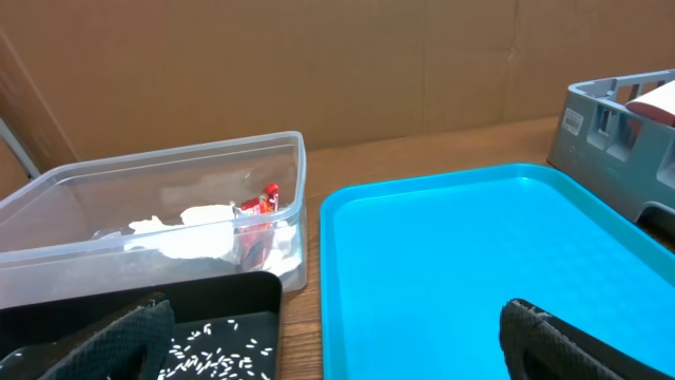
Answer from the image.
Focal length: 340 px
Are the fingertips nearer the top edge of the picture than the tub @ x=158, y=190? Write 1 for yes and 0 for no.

0.

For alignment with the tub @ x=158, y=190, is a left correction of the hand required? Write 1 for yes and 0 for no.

1

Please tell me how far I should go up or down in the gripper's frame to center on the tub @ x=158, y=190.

Down 0.121 meters.

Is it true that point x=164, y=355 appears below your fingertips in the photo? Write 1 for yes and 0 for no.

1.

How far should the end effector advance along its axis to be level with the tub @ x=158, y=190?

About 0.325 meters.

